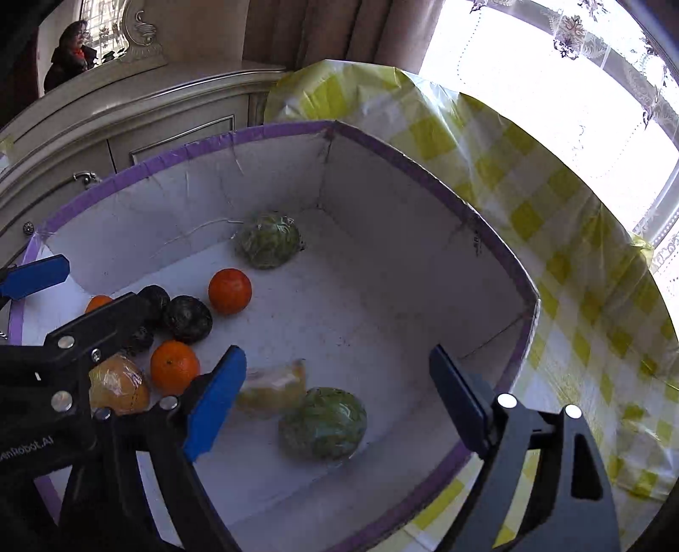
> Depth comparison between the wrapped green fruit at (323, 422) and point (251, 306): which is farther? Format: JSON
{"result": "point (251, 306)"}
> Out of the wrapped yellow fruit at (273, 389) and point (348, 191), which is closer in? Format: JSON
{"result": "wrapped yellow fruit at (273, 389)"}
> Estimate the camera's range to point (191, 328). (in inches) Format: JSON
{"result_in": 7.2}
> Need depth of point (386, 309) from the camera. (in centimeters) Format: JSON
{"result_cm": 25.1}
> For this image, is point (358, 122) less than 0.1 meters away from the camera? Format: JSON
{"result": false}
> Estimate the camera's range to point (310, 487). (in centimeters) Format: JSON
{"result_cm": 14.9}
